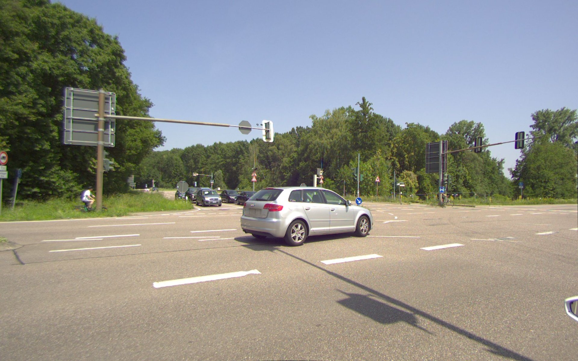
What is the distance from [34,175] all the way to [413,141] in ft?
240

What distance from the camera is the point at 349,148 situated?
75.7 m

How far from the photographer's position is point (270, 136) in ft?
69.7

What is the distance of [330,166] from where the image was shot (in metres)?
72.6

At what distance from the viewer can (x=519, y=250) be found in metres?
6.94

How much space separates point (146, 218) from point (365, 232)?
10129mm

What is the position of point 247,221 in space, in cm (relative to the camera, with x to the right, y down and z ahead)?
(-98, 84, 664)

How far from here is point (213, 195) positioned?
26353 mm

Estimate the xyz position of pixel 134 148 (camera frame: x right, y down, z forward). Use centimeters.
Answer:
(-1627, -344, 3077)

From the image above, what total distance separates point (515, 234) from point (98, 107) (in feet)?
63.8

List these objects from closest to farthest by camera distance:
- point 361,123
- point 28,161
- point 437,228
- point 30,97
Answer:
point 437,228 → point 30,97 → point 28,161 → point 361,123

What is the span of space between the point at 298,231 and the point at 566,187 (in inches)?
3815

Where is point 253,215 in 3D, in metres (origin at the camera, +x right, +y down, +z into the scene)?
(-0.84, 0.71, 6.64)

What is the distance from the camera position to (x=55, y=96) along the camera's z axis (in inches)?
853

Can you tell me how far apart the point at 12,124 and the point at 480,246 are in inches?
1060

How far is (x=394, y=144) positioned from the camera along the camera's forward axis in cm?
7682

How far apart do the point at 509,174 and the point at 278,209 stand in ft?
299

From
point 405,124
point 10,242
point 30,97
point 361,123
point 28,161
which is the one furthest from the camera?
point 405,124

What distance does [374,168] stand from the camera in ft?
170

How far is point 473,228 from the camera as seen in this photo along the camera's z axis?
10580mm

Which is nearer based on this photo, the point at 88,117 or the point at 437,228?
the point at 437,228

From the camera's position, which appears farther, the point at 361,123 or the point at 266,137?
the point at 361,123

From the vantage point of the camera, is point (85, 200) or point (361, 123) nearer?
point (85, 200)
